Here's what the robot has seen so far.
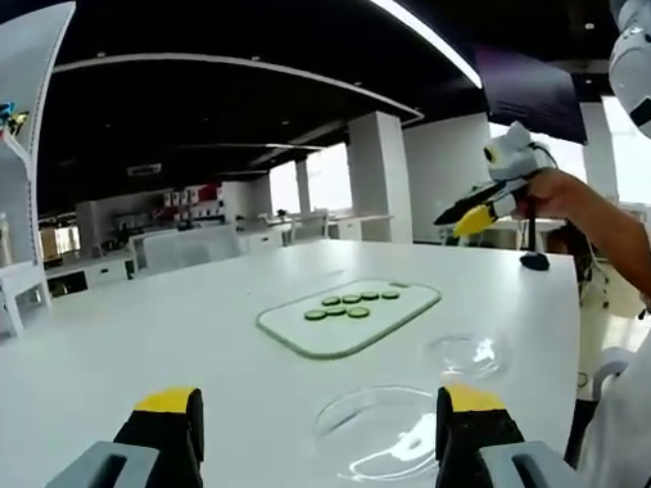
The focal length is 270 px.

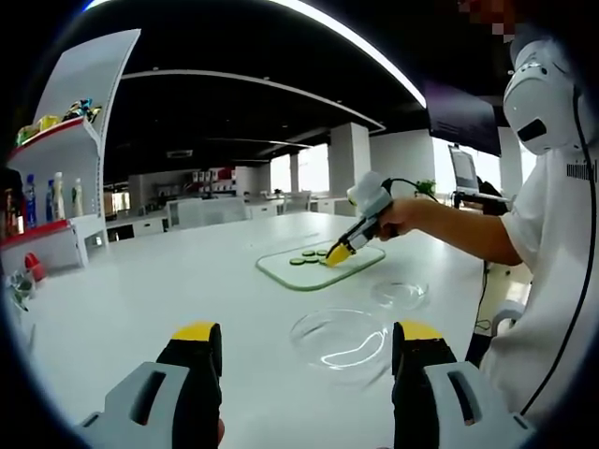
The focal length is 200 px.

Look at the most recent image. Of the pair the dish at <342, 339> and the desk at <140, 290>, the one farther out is the desk.
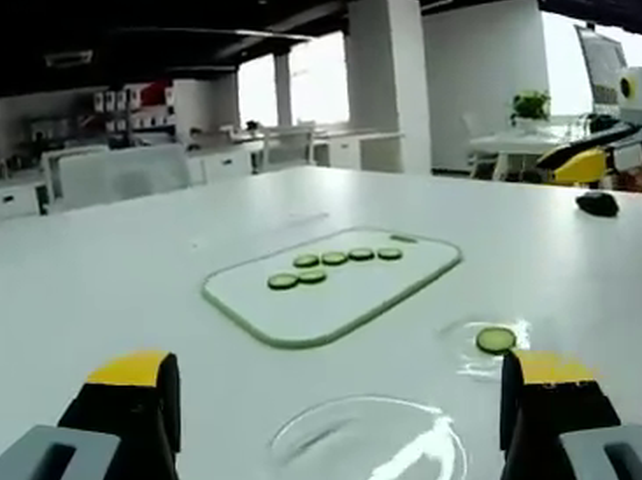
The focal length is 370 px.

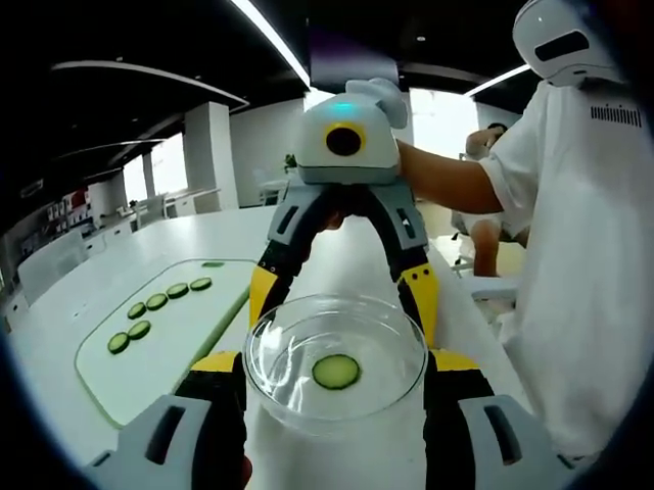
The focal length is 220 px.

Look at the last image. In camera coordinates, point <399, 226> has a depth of fifteen centimetres.
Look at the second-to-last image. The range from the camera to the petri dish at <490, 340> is twenty-seven centimetres.
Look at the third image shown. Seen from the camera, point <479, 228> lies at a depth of fifty-four centimetres.
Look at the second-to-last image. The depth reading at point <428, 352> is twenty-seven centimetres.
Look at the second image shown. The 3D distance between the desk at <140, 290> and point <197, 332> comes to thirty-four centimetres.
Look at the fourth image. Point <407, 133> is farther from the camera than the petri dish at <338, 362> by three hundred ninety-one centimetres.
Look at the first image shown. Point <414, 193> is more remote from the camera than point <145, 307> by four hundred eighty-five centimetres.
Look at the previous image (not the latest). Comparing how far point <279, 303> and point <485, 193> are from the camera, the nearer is point <279, 303>.
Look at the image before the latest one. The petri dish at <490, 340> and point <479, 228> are thirty-one centimetres apart.
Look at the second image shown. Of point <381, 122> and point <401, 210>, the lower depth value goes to point <401, 210>.
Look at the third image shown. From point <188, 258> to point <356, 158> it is three hundred seventeen centimetres.
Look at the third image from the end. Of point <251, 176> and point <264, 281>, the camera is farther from point <251, 176>.
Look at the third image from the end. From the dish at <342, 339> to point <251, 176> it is six hundred twenty-four centimetres.
